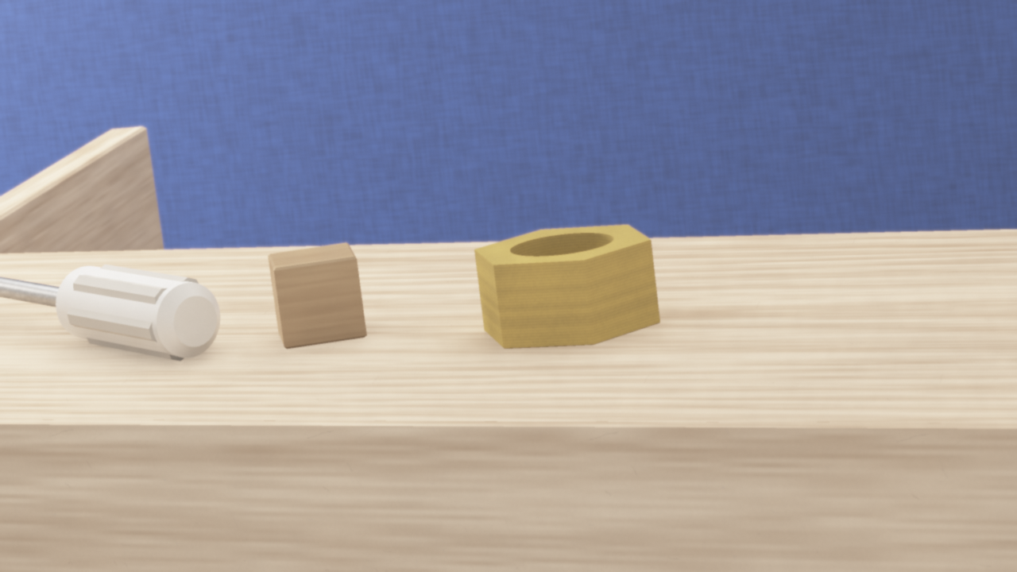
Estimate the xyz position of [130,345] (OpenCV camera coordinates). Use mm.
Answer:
(-94, 15, 801)

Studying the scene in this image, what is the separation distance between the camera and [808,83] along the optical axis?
4.781 ft

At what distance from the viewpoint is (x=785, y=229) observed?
1476mm

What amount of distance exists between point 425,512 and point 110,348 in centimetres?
14.3

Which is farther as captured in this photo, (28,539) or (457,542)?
(28,539)

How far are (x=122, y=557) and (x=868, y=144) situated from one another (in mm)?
766

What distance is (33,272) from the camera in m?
0.931

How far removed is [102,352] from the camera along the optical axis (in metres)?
0.813

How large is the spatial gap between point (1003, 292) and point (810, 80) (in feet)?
2.313

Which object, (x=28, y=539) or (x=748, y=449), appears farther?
(x=28, y=539)

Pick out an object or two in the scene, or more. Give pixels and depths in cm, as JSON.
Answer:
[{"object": "screwdriver", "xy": [129, 309], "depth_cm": 79.4}, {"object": "cube", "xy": [317, 295], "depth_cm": 78.9}]

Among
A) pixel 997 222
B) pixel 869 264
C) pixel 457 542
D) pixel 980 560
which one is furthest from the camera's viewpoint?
pixel 997 222

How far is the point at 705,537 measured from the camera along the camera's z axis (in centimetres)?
67.6

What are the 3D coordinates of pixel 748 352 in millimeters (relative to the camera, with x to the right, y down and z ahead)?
(54, 15, 730)

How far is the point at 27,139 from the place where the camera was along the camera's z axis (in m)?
1.577

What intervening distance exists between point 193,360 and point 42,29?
2.612 ft

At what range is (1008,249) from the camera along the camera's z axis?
803mm

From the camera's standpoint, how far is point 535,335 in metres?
0.759
